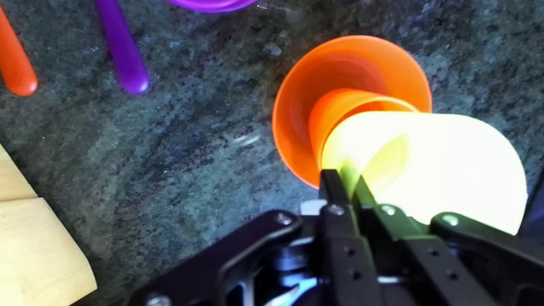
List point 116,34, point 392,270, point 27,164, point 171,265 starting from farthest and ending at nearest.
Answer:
point 171,265 → point 27,164 → point 116,34 → point 392,270

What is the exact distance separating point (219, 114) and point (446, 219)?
0.224 m

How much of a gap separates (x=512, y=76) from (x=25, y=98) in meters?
0.405

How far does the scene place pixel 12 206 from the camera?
0.904 feet

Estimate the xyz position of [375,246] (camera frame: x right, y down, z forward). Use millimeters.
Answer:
(33, 30, 122)

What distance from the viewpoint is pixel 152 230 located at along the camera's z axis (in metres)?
0.341

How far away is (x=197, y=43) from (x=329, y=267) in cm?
24.4

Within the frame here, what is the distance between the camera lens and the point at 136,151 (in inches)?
12.45

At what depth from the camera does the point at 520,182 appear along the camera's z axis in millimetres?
164

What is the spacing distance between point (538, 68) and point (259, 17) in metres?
0.248

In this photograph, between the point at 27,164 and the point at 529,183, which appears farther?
the point at 529,183

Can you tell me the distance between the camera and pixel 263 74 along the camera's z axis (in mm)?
308

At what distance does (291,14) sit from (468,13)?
146mm

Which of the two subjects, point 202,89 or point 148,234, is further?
point 148,234

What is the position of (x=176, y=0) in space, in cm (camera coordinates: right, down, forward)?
(-5.2, -8.3, 20.5)

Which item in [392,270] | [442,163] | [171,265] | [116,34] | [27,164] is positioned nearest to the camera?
[392,270]

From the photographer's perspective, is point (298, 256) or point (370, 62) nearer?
point (298, 256)

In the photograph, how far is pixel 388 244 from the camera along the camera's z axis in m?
0.110

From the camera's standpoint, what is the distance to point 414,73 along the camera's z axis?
0.274 metres

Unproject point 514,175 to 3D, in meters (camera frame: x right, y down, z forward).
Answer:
(0.106, 0.010, 0.166)

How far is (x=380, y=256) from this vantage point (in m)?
0.119

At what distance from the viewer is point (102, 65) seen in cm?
29.2

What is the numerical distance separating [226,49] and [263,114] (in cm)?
6.1
